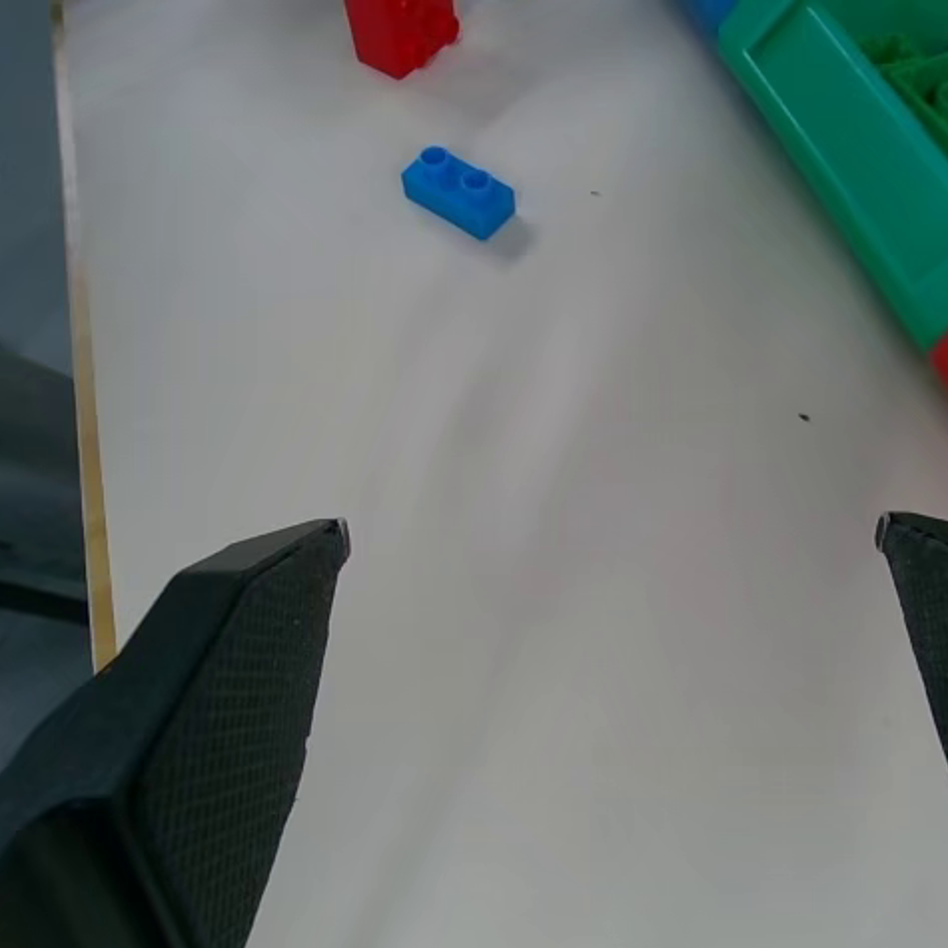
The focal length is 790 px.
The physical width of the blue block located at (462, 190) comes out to two centimetres.
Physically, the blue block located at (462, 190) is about three centimetres in length.
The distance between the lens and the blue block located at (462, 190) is twenty-three centimetres.
